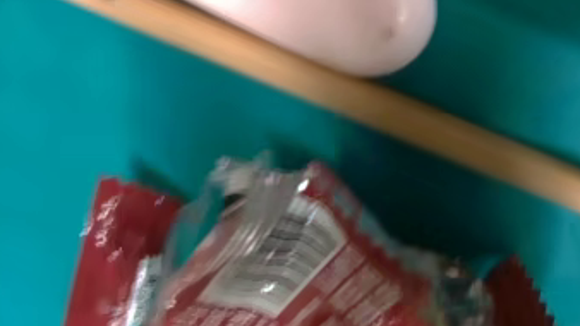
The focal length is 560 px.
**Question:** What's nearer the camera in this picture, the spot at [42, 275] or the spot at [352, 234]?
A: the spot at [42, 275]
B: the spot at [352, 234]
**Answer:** B

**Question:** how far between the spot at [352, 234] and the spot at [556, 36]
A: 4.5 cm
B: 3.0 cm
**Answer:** A

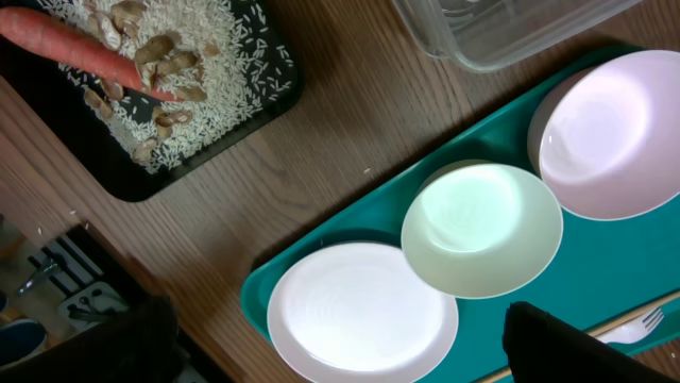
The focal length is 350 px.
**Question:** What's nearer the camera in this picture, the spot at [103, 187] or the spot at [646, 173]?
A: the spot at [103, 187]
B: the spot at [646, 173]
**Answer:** B

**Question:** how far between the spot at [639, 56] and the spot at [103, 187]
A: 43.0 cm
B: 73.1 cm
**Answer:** A

